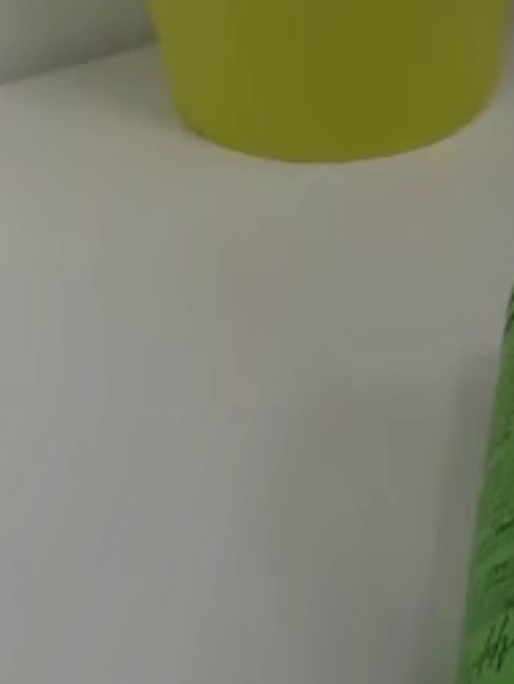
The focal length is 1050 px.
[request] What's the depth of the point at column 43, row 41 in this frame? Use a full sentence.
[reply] The z-distance from the camera to the point at column 43, row 41 is 55.0 centimetres.
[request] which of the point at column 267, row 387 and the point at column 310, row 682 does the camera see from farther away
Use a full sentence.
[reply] In this photo, of the point at column 267, row 387 and the point at column 310, row 682, the more distant one is the point at column 267, row 387.
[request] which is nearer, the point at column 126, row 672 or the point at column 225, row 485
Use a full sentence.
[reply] The nearer to the camera, of the point at column 126, row 672 and the point at column 225, row 485, is the point at column 126, row 672.
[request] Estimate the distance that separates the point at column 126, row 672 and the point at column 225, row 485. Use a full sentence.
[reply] The segment joining the point at column 126, row 672 and the point at column 225, row 485 has a length of 6.7 centimetres.
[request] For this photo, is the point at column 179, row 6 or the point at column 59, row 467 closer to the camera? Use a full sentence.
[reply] Between the point at column 179, row 6 and the point at column 59, row 467, the one closer to the camera is the point at column 59, row 467.
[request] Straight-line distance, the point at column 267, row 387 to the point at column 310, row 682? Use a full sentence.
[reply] As the crow flies, the point at column 267, row 387 to the point at column 310, row 682 is 11.4 centimetres.
